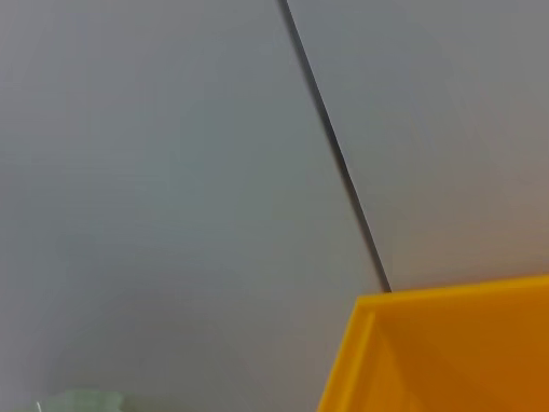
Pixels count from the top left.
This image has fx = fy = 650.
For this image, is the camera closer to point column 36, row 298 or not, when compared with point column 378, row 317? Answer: Nope
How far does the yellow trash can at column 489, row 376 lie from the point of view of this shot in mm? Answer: 325
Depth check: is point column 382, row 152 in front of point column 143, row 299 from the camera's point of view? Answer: Yep
